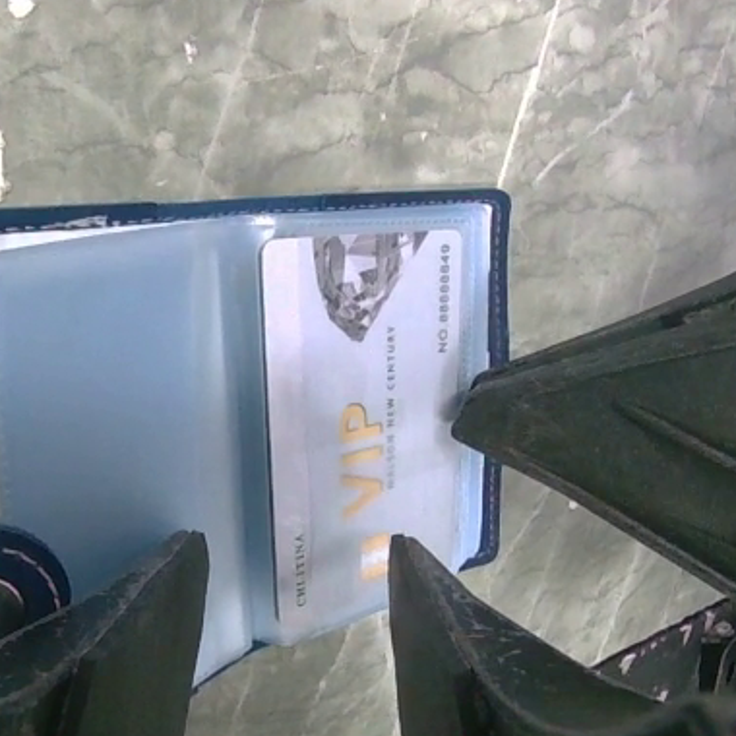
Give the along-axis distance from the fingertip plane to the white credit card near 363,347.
0.044 m in the pointing direction.
